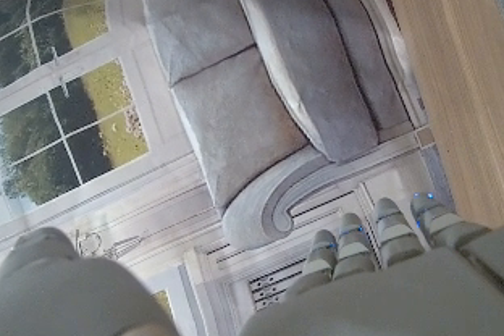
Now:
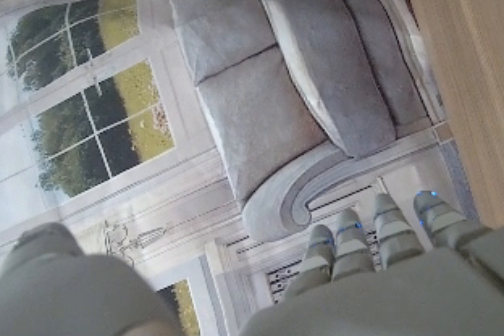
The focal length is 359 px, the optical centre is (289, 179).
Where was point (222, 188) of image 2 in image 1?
[200, 194]
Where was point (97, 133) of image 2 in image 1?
[65, 137]
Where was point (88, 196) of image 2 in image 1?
[57, 203]
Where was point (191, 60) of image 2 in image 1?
[165, 60]
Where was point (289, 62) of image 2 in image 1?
[269, 63]
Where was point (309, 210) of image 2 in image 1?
[291, 217]
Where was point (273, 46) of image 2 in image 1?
[252, 46]
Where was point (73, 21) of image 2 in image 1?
[35, 16]
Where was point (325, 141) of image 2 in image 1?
[306, 145]
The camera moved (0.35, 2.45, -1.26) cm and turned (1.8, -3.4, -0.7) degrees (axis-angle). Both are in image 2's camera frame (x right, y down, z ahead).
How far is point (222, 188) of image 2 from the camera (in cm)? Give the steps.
In image 1: (200, 194)
Lens distortion: small
Without the rotation = (200, 194) rotated by (-1.8, 3.4, 0.7) degrees = (222, 204)
Shift in y = 204 - 188 = 16 px
Pixels from centre = 204 - 179 = 25 px
Depth = (focal length * move down - pixels from centre * move ahead) / shift = (359 * 2.45 - 25 * (-1.26)) / 16 = (879.55 - (-31.5)) / 16 = 911.05 / 16 = 56.9 cm
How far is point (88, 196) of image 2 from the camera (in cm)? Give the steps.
In image 1: (57, 203)
Lens distortion: small
Without the rotation = (57, 203) rotated by (-1.8, 3.4, 0.7) degrees = (85, 211)
Shift in y = 211 - 196 = 15 px
Pixels from centre = 211 - 179 = 32 px
Depth = (focal length * move down - pixels from centre * move ahead) / shift = (359 * 2.45 - 32 * (-1.26)) / 15 = (879.55 - (-40.32)) / 15 = 919.87 / 15 = 61.3 cm
